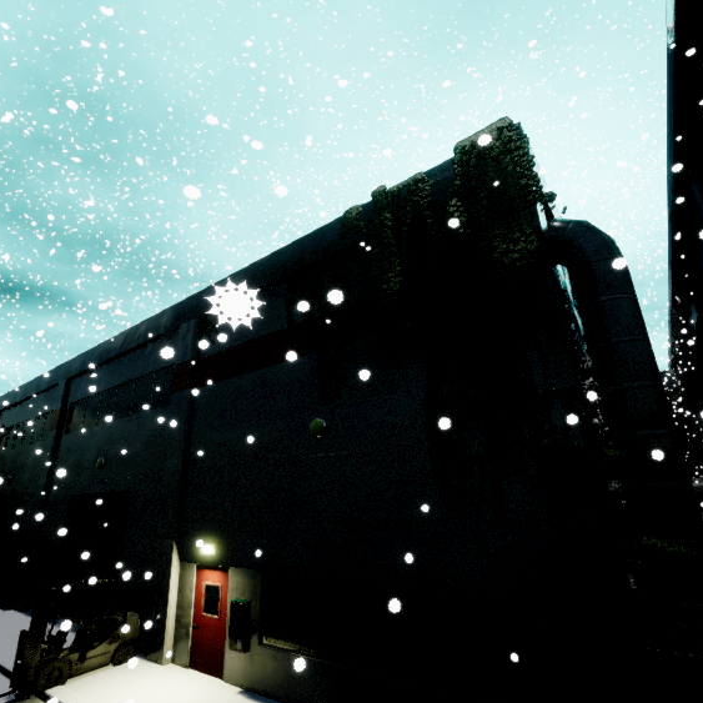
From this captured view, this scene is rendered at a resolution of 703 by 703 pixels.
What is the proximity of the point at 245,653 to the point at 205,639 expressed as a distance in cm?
163

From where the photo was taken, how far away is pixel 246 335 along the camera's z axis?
40.0 ft

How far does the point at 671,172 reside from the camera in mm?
15084

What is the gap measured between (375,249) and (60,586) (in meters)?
18.0

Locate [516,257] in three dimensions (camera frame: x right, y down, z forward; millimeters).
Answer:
(2940, -1680, 6966)

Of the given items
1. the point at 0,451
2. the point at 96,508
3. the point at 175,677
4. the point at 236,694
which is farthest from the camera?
the point at 0,451

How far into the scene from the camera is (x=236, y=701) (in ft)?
28.4

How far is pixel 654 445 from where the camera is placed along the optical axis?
6.36 meters

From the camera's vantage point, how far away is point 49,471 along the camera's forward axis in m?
18.9

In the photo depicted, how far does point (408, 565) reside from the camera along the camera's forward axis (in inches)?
292

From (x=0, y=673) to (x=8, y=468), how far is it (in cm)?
1524

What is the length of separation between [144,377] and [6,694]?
30.6 feet

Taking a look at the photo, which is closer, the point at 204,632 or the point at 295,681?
the point at 295,681

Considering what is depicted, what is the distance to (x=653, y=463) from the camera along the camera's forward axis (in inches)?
248

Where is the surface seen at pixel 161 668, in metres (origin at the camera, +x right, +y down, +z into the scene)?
(-4.87, 8.16, 10.59)

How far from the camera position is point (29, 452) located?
21642mm

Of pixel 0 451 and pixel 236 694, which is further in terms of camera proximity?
pixel 0 451

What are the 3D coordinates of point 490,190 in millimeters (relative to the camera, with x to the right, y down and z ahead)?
(2756, -3204, 7768)

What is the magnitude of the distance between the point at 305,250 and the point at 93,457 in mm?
12984

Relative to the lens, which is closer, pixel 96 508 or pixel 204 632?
pixel 204 632

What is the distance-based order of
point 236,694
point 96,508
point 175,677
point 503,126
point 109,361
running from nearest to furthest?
point 503,126 → point 236,694 → point 175,677 → point 96,508 → point 109,361

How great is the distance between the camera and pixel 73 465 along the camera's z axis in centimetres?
1783

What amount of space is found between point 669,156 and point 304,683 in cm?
2017
